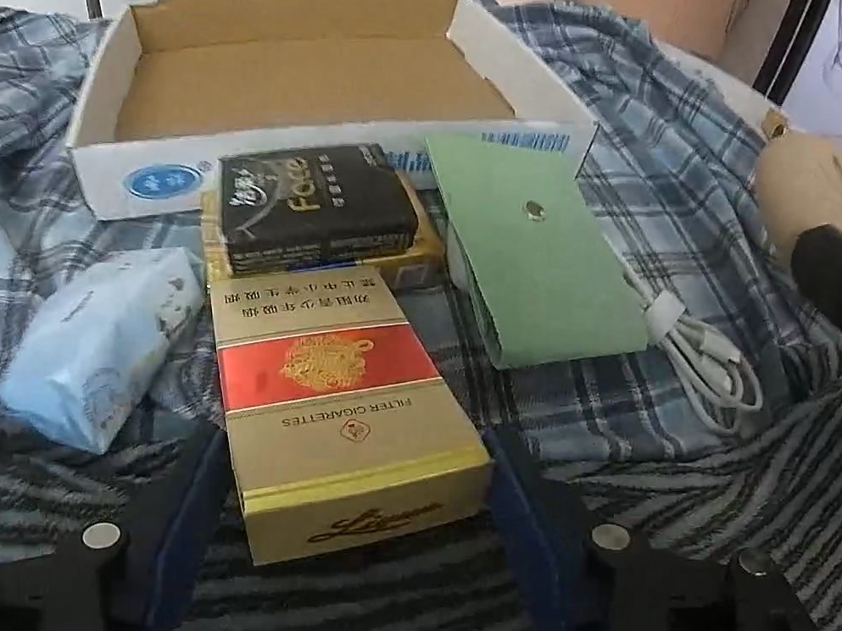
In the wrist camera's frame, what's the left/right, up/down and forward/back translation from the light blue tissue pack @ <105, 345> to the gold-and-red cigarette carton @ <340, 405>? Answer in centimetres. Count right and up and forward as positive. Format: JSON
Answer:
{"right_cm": 6.6, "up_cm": -1.2, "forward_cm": -1.1}
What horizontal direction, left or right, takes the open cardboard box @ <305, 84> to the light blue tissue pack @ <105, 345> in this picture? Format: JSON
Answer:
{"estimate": "left"}
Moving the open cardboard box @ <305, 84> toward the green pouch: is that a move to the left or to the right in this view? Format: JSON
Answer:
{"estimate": "right"}
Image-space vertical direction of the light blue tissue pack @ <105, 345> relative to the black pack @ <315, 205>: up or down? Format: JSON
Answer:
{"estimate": "down"}
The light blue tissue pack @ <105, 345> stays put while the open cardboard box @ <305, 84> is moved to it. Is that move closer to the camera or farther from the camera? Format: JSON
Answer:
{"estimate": "closer"}
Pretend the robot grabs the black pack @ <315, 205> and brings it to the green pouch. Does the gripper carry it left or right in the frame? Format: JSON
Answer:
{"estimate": "right"}
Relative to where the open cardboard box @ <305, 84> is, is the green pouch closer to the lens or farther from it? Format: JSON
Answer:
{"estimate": "closer"}
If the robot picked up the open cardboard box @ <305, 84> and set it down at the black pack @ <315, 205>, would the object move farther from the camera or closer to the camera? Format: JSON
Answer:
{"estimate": "closer"}
